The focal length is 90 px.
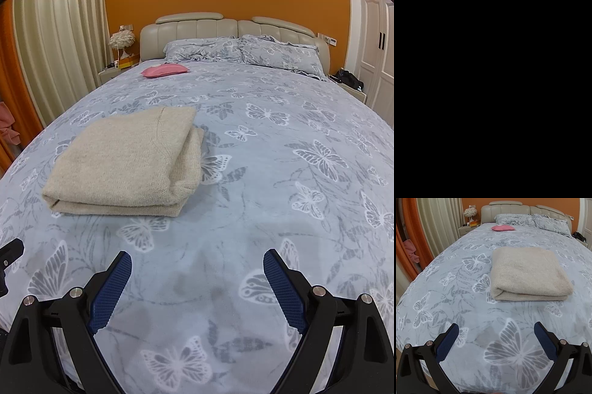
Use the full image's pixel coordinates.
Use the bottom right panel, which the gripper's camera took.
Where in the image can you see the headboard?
(523,212)

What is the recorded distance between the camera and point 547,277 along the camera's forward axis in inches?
8.24

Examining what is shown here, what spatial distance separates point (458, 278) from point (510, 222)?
1282 millimetres

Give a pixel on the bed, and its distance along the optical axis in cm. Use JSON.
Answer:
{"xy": [466, 303], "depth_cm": 24.1}

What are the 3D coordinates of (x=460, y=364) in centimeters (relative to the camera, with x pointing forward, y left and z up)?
(14.5, 7.0, -14.3)

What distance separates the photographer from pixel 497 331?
0.628 ft

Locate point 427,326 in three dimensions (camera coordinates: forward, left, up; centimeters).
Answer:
(20.0, 18.6, -8.6)

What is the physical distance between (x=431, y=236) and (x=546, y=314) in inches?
57.42

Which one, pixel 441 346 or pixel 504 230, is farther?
pixel 504 230

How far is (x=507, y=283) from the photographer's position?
0.655 ft

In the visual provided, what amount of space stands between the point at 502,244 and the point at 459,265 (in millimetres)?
284

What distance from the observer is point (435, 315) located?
0.728ft

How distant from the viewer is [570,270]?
0.31 metres

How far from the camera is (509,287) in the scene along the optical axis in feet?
0.66

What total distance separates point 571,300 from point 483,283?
289 mm

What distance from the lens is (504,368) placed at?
0.455 ft

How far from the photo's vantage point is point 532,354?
5.94 inches

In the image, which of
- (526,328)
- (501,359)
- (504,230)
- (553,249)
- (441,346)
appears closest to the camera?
(441,346)

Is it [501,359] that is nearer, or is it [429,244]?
[501,359]
